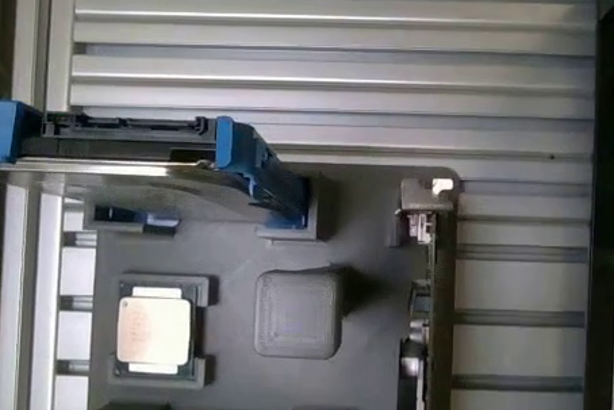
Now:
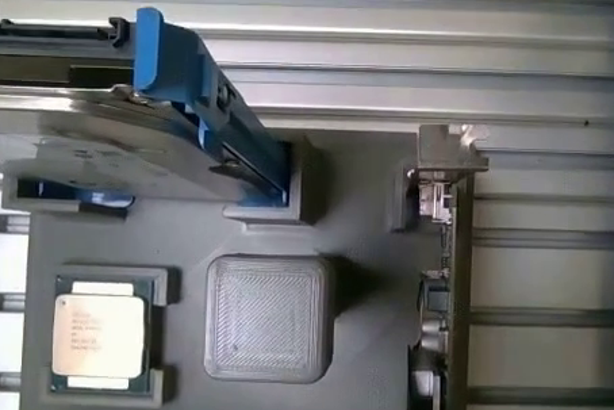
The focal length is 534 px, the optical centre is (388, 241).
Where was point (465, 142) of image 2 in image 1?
[436, 191]
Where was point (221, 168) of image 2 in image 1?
[258, 203]
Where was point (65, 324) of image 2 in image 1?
[127, 320]
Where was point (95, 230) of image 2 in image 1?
[149, 245]
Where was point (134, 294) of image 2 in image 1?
[182, 297]
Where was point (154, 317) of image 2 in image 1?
[198, 316]
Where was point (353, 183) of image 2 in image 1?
[359, 207]
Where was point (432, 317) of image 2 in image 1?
[418, 316]
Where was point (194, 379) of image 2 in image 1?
[229, 367]
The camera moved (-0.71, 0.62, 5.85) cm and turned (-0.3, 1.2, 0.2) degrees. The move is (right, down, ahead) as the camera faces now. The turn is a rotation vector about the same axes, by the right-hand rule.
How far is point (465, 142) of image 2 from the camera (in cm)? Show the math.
Match in image 1: (436, 191)
Lens distortion: small
Without the rotation = (436, 191) rotated by (0.3, -1.2, -0.2) degrees = (425, 188)
Disparity in y = 188 - 142 = 46 px
Pixels from centre = 188 - 241 = -53 px
Depth = (focal length × move down - pixels from centre × move ahead) / disparity = (534 × 0.62 - (-53) × 5.85) / 46 = (331.08 - (-310.05)) / 46 = 641.13 / 46 = 13.9 cm
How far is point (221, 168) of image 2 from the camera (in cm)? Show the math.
Match in image 1: (258, 203)
Lens distortion: small
Without the rotation = (258, 203) rotated by (0.3, -1.2, -0.2) degrees = (246, 200)
Disparity in y = 200 - 168 = 32 px
Pixels from centre = 200 - 241 = -41 px
Depth = (focal length × move down - pixels from centre × move ahead) / disparity = (534 × 0.62 - (-41) × 5.85) / 32 = (331.08 - (-239.85)) / 32 = 570.93 / 32 = 17.8 cm
